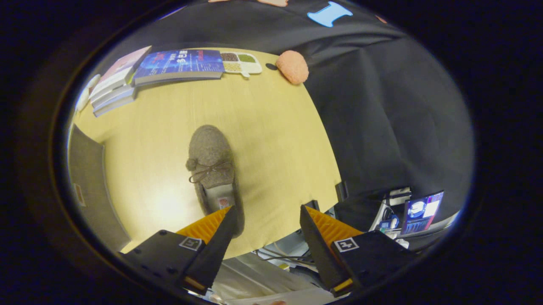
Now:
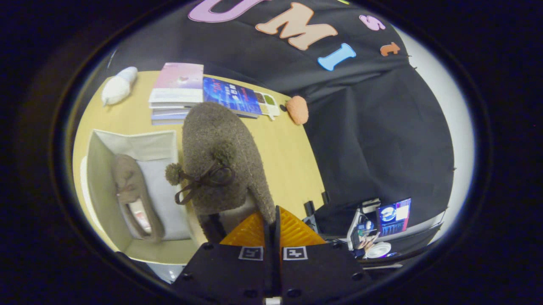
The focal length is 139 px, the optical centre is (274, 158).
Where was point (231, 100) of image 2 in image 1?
[173, 64]
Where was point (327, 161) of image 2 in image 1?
[347, 137]
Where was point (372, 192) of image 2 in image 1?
[402, 179]
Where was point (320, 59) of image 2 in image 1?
[310, 14]
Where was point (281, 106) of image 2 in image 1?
[269, 64]
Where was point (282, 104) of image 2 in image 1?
[270, 63]
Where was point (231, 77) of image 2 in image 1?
[202, 47]
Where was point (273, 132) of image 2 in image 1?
[248, 94]
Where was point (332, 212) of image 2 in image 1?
[353, 201]
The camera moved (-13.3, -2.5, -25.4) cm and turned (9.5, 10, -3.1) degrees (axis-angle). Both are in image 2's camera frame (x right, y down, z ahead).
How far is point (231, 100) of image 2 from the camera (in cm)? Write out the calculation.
Same point in image 1: (173, 64)
Lens distortion: too large to triangulate
Depth ~ 46.4 cm
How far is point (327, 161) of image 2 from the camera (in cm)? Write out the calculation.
Same point in image 1: (347, 137)
Lens distortion: too large to triangulate
Depth ~ 125.6 cm
